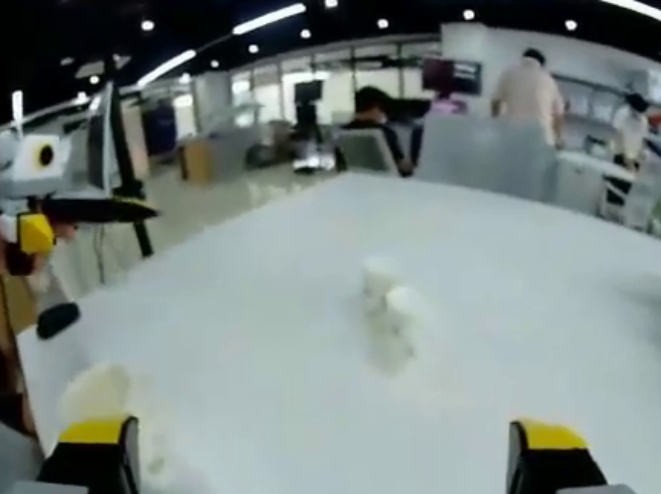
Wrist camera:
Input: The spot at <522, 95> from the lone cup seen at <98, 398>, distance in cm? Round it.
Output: 255 cm.
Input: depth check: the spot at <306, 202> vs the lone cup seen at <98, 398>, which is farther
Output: The spot at <306, 202>.
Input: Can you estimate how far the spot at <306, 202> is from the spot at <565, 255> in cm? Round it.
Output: 68 cm.
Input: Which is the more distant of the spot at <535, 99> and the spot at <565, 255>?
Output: The spot at <535, 99>.
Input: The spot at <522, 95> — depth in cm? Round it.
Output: 182 cm.
